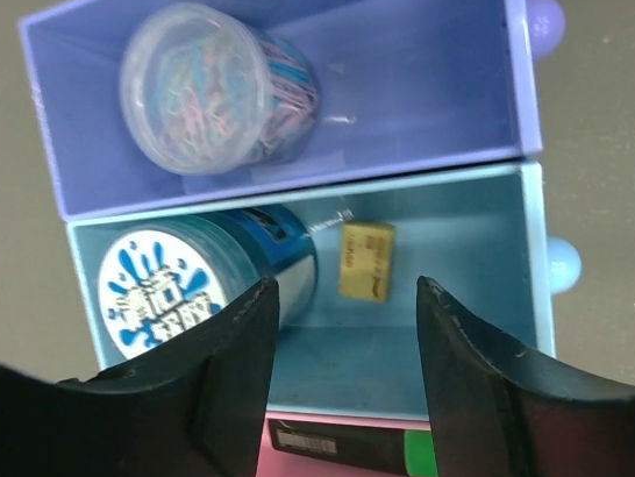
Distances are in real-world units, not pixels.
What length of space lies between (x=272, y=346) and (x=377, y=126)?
0.101 metres

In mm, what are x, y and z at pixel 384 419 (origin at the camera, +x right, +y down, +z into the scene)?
(21, 56, 141)

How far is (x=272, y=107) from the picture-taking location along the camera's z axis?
161 mm

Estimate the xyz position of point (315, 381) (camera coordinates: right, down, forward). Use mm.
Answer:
(-1, 53, 170)

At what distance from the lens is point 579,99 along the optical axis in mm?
163

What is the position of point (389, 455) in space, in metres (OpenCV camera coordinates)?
(0.033, 0.099, 0.207)

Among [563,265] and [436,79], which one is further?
[436,79]

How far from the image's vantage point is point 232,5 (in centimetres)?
16.8

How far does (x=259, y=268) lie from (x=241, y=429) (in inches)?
2.90

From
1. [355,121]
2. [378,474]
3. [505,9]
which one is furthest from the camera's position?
[378,474]

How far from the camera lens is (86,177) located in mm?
183

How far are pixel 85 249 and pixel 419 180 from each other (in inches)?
5.16

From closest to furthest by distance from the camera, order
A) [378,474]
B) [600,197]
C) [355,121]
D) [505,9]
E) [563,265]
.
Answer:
[505,9] < [563,265] < [600,197] < [355,121] < [378,474]

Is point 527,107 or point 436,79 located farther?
point 436,79

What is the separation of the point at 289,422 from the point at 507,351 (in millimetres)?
169

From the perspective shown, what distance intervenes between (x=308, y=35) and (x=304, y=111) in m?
0.037

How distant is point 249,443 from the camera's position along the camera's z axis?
0.368 ft

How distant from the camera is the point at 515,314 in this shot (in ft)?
0.604

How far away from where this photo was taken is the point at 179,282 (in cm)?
16.0

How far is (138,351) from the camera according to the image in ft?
0.576

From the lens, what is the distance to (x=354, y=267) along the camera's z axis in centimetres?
19.8

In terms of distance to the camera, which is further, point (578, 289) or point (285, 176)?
point (285, 176)

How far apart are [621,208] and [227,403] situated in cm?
15.8
